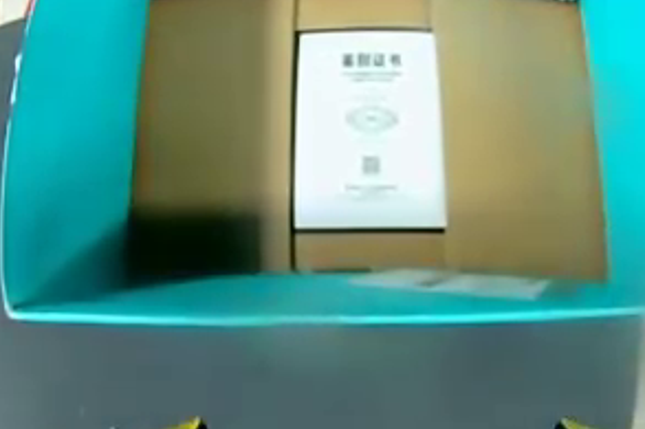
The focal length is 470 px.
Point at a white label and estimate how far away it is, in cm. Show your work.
Location: (370, 174)
Edges: (296, 130), (441, 130)
Span in pixels = 441 − 296 = 145 px
Actual span ≈ 11.2 cm
Depth = focal length × actual span ÷ span in pixels = 470 × 11.2 ÷ 145 = 36.3 cm
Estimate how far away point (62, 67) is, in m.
0.227
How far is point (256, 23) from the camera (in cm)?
34.0
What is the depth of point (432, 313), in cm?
19.4
